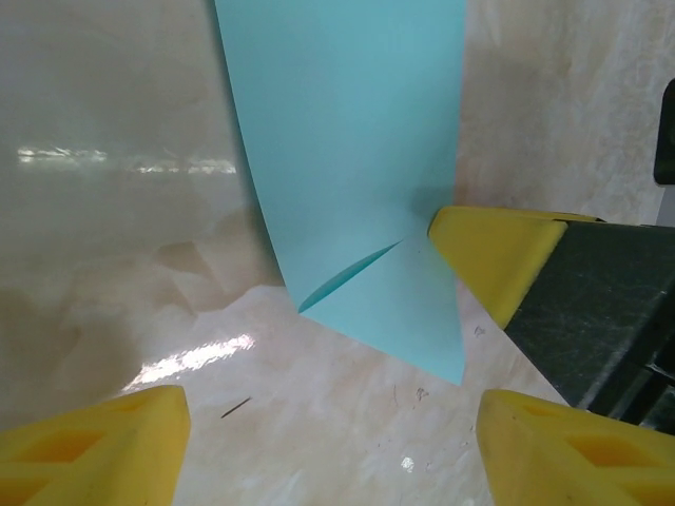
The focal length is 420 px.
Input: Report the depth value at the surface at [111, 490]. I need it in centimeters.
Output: 6.3cm
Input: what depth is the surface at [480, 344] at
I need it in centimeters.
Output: 23.2cm
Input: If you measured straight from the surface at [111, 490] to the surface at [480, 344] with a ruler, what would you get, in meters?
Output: 0.206m
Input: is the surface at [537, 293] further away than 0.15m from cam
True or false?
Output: false
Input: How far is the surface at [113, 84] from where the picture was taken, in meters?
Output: 0.082m
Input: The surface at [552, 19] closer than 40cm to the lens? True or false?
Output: true
